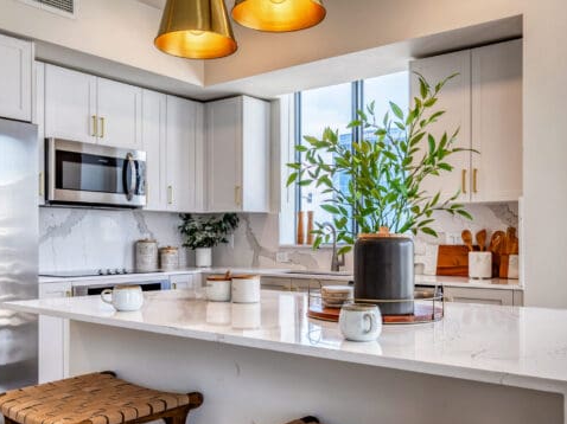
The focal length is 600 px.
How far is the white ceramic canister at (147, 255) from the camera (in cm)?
465.6
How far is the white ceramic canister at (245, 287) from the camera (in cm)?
199.0
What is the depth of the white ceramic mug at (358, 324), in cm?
128.3
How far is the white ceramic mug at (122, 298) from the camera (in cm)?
182.3
